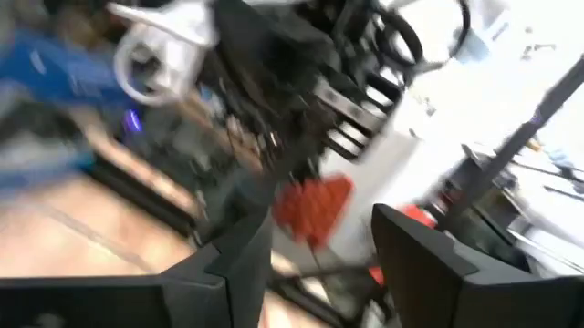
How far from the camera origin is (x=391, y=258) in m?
0.09

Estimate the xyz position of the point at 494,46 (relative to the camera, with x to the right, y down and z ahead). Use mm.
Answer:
(1943, -1180, 2849)

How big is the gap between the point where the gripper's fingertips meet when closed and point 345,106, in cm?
11.1

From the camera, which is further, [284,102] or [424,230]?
[284,102]

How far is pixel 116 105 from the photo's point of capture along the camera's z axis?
40.6cm

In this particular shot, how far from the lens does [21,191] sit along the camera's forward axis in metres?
0.36

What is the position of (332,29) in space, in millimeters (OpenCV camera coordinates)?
(29, -106, 227)

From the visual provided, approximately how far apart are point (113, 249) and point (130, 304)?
44.7 centimetres

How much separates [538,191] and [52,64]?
14.237 ft

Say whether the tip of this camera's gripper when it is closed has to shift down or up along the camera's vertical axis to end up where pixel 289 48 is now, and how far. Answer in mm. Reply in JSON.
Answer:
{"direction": "up", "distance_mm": 92}

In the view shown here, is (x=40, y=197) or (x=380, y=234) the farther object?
(x=40, y=197)

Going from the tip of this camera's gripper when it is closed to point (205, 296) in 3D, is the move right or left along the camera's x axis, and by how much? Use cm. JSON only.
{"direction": "left", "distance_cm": 2.4}

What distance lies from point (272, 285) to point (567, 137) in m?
3.79

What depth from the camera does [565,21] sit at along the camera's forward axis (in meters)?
2.61

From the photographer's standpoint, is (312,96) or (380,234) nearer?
(380,234)

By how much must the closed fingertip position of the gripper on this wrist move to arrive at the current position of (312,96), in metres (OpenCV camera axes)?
(0.002, -0.067, 0.090)

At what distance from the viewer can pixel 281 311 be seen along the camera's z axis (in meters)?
0.57

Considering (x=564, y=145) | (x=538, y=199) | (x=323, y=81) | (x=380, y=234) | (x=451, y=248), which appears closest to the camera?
(x=451, y=248)

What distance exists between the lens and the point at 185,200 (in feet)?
2.13

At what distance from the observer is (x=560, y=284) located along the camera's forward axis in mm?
39

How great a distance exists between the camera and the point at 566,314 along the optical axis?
1.50 inches

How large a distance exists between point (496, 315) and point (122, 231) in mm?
502

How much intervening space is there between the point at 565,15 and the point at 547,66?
16.46 inches

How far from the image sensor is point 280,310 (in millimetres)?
572

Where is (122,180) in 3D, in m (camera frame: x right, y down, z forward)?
(-0.315, 0.026, 0.536)

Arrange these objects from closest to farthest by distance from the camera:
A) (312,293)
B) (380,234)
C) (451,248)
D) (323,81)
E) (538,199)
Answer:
(451,248) → (380,234) → (323,81) → (312,293) → (538,199)

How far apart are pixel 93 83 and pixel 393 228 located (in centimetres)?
37.1
